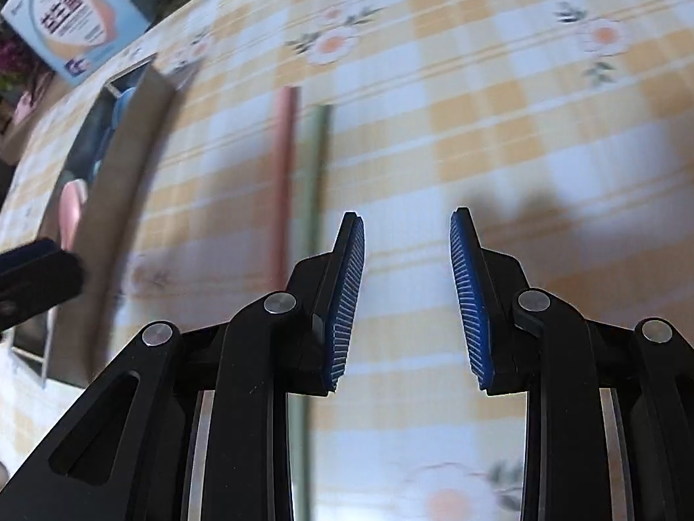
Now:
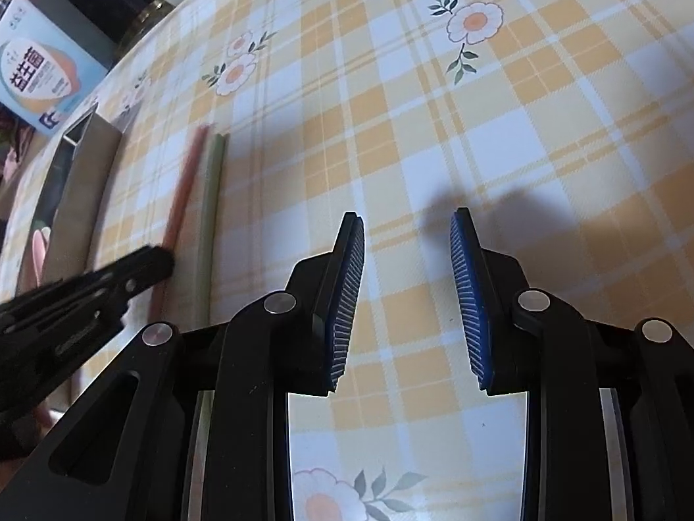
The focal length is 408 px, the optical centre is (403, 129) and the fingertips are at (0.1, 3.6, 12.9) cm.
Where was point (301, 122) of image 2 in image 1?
[425, 105]
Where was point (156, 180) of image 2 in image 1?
[231, 144]
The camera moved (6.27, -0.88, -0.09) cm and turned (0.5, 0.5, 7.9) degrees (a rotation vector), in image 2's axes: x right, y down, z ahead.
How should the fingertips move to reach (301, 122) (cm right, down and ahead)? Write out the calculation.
Match in image 1: (425, 105)
Lens distortion: small
With the camera's turn undone = (425, 105) rotated by (-0.5, -0.5, -7.9) degrees = (418, 106)
Parallax in x = 418 - 301 = 117 px
Pixels from centre = 418 - 403 = 15 px
Depth = (focal length · move right - pixels from centre · move ahead) / parallax = (408 · 6.27 - 15 · (-0.09)) / 117 = (2558.16 - (-1.35)) / 117 = 2559.51 / 117 = 21.9 cm
Right of the camera = (x - centre x) · depth / focal length = (301 - 403) · 21.9 / 408 = -5.5 cm
Down from the camera = (y - centre y) · depth / focal length = (122 - 129) · 21.9 / 408 = -0.4 cm
Offset = (right, down, depth) - fingertips = (-5.5, -0.4, 21.9) - (0.1, 3.6, 12.9) = (-5.6, -4.0, 9.0) cm
Between the fingers? no
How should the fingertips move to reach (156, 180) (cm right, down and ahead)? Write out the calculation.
Match in image 1: (231, 144)
Lens distortion: too large to triangulate
Estimated depth ≈ 25.3 cm
Right of the camera ≈ -17.7 cm
Down from the camera ≈ 3.6 cm
Offset = (right, down, depth) - fingertips = (-17.7, 3.6, 25.3) - (0.1, 3.6, 12.9) = (-17.8, 0.0, 12.4) cm
Between the fingers? no
